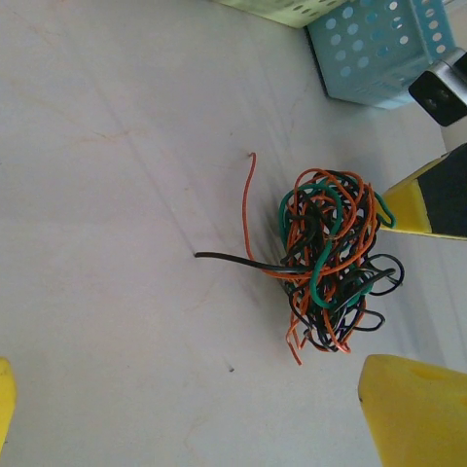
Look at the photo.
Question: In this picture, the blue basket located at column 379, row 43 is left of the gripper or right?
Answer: right

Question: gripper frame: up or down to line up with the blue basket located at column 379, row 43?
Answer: up

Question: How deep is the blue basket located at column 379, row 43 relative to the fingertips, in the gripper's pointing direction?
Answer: 11.0 in

